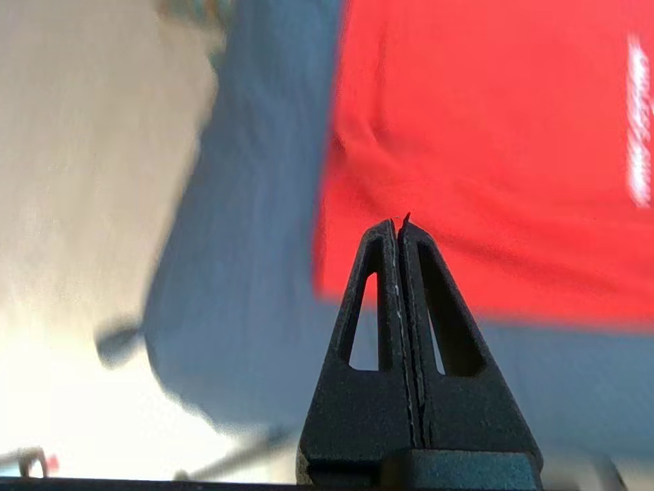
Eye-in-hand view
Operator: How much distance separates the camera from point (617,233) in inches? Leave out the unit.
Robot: 10.8
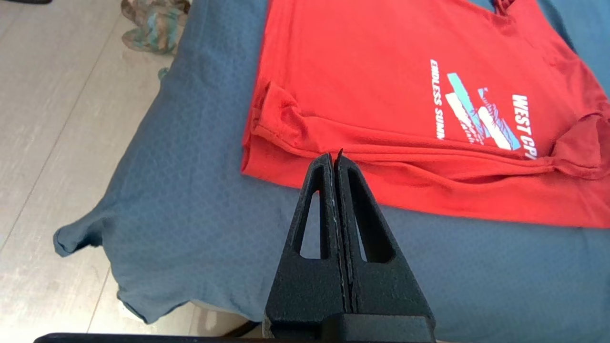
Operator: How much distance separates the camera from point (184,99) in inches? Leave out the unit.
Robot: 10.9
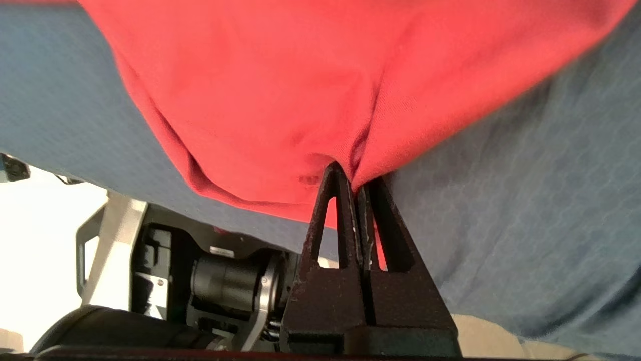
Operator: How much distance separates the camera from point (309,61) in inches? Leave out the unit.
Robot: 4.4
